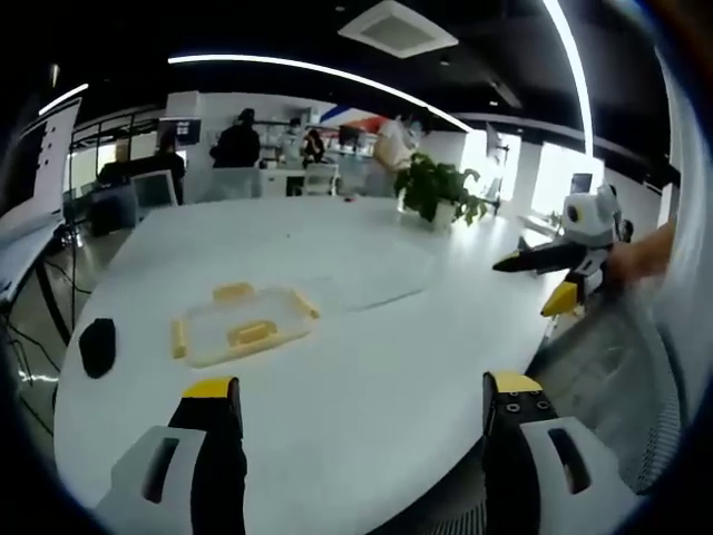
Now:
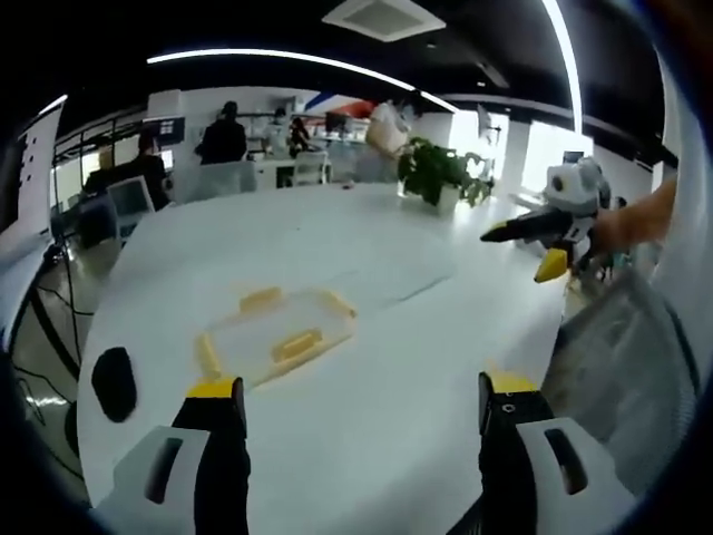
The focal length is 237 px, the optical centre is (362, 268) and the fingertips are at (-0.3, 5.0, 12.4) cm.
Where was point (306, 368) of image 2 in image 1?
[262, 356]
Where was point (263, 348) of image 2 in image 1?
[226, 334]
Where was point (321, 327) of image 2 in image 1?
[276, 320]
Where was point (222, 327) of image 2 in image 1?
[198, 313]
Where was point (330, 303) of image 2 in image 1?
[294, 303]
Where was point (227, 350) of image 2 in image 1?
[195, 331]
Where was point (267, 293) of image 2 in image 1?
[239, 288]
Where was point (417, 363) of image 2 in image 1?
[366, 366]
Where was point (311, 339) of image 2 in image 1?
[265, 329]
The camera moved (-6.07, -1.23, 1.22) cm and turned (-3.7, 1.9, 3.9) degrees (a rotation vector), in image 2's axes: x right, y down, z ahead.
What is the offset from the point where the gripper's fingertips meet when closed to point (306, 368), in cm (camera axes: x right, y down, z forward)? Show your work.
Same point in image 1: (262, 356)
Lens distortion: too large to triangulate
Depth ≈ 23.0 cm
Right of the camera ≈ -5.9 cm
Down from the camera ≈ 10.5 cm
From the fingertips = (right, down, depth) − fingertips = (-5.9, 10.5, 23.0) − (-0.3, 5.0, 12.4) = (-5.6, 5.5, 10.6) cm
Between the fingers? no
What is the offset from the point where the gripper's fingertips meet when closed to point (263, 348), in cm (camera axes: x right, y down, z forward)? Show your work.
Same point in image 1: (226, 334)
Lens distortion: too large to triangulate
Depth ≈ 24.2 cm
Right of the camera ≈ -11.3 cm
Down from the camera ≈ 9.1 cm
From the fingertips = (right, down, depth) − fingertips = (-11.3, 9.1, 24.2) − (-0.3, 5.0, 12.4) = (-11.0, 4.1, 11.8) cm
Between the fingers? no
